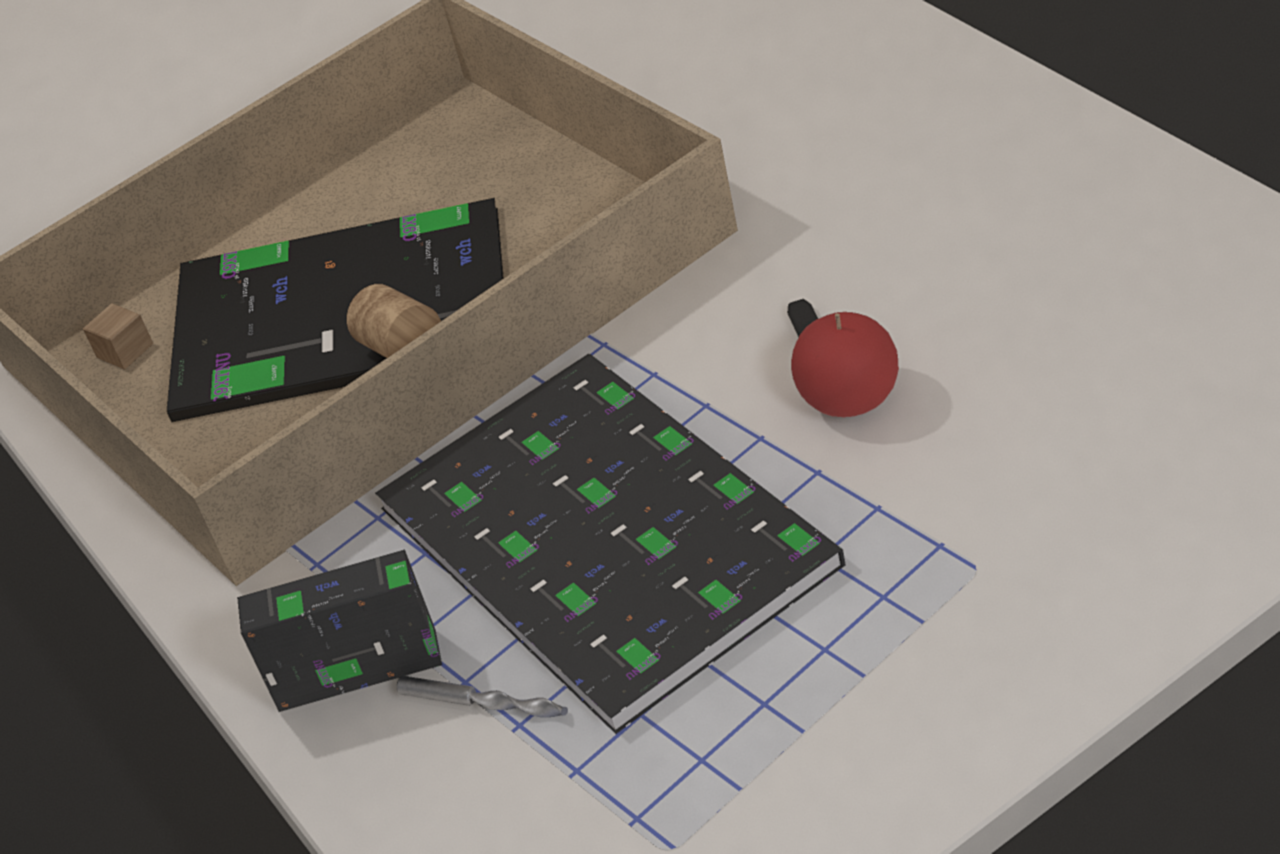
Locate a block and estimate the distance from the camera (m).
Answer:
[118,336], 1.357 m

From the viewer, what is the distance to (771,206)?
1.377 m

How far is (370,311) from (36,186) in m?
0.396

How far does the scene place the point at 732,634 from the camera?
1.112 m

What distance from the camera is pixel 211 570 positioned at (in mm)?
1229

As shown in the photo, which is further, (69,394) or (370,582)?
(69,394)

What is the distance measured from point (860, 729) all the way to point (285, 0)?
34.61 inches

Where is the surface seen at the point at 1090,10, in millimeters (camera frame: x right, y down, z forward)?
(560, -518, 2604)

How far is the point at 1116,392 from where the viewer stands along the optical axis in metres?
1.200

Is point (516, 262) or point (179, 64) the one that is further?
point (179, 64)

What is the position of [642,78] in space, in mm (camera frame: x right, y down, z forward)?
(2, -251, 1508)

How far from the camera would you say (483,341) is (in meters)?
1.258

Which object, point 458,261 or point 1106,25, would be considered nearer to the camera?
point 458,261

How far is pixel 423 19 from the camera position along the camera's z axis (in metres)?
1.496

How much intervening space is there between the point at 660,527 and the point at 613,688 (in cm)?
11.3

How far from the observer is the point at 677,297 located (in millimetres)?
1329

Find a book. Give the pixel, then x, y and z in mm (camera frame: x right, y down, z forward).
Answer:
(304, 300), at (-220, -83, 1374)

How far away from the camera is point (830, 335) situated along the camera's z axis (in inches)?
46.97

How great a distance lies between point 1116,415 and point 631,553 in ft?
0.941
